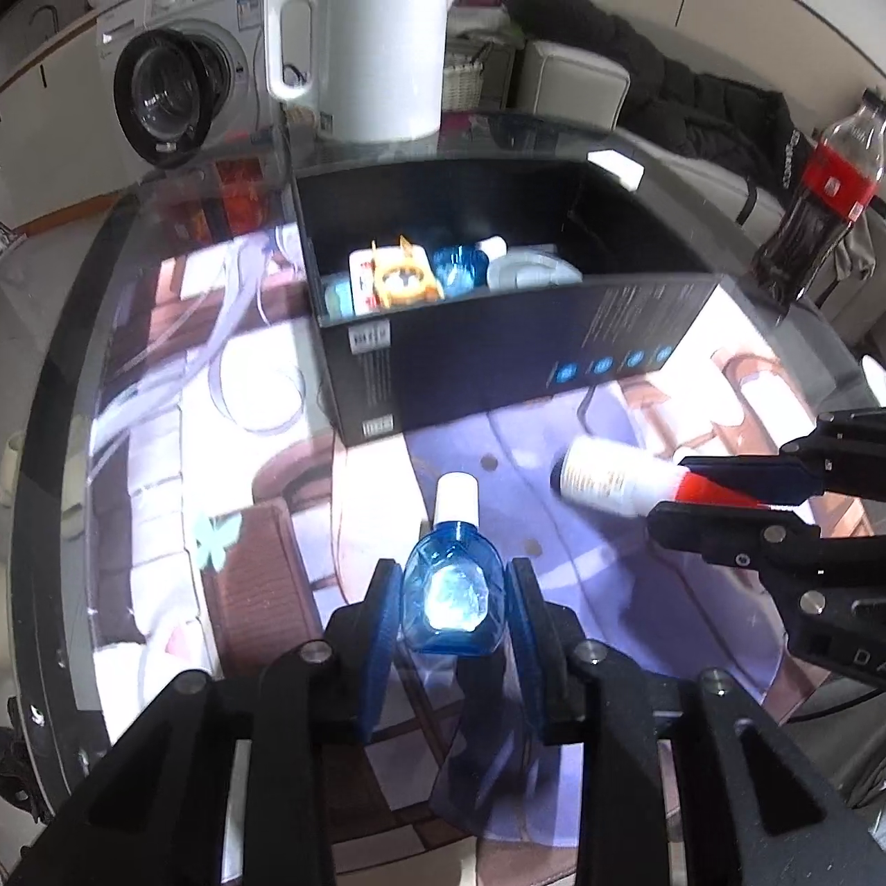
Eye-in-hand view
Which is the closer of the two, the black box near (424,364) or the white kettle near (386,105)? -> black box
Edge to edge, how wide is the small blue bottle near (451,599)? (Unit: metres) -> 0.027
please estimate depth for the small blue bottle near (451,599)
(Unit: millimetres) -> 111
